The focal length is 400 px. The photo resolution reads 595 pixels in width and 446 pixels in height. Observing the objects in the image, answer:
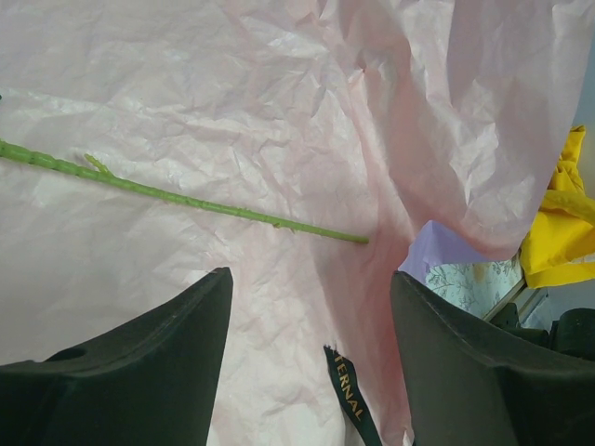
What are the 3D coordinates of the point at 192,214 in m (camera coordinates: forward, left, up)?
(0.234, 0.060, 0.005)

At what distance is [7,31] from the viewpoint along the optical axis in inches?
7.18

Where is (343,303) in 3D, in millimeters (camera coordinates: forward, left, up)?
(319, -37, -65)

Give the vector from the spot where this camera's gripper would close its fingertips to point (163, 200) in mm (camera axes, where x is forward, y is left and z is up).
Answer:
(74, 79, 33)

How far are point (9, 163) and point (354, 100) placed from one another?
0.831 feet

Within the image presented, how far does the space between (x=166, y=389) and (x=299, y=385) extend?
20.9 cm

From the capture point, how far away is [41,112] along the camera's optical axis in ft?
0.62

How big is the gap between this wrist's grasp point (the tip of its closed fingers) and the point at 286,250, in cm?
13.4

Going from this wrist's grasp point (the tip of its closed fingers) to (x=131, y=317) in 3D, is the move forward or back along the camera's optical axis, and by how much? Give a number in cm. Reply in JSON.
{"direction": "forward", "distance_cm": 5.1}

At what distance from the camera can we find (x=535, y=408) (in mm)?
51

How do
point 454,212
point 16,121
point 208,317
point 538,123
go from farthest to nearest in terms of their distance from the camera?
point 454,212 → point 538,123 → point 16,121 → point 208,317

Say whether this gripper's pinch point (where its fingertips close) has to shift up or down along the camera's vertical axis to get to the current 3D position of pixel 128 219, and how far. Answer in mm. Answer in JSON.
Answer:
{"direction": "up", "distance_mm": 22}

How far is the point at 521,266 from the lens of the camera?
64.1 centimetres

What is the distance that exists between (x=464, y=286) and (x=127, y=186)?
1.352ft

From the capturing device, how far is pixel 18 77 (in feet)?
0.60

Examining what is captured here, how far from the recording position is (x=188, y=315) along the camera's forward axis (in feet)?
0.33

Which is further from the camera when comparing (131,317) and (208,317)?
(131,317)

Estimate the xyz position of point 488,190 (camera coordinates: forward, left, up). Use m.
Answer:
(0.336, -0.165, 0.028)

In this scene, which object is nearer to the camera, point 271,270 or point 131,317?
point 131,317

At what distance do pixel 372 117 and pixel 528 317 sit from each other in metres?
0.49

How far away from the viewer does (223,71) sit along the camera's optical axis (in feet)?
0.85

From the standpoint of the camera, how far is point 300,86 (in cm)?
30.5

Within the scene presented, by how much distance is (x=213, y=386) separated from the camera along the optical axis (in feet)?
0.41

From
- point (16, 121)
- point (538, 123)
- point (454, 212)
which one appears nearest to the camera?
point (16, 121)

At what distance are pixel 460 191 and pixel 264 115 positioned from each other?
0.18 m

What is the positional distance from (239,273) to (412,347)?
0.504 feet

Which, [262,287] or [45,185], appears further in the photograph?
[262,287]
